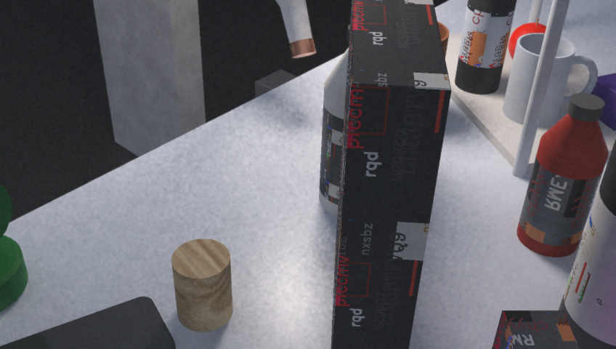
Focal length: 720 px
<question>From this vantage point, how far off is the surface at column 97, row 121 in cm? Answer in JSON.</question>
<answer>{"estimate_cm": 230.6}</answer>
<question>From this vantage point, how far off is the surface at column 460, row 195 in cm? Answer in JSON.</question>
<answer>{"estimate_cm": 80.0}</answer>
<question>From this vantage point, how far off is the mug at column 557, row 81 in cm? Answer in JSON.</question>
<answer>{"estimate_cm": 86.3}</answer>
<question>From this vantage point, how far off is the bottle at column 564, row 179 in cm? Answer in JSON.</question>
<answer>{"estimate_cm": 66.8}</answer>
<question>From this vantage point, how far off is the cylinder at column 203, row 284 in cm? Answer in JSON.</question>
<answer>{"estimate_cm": 59.6}</answer>
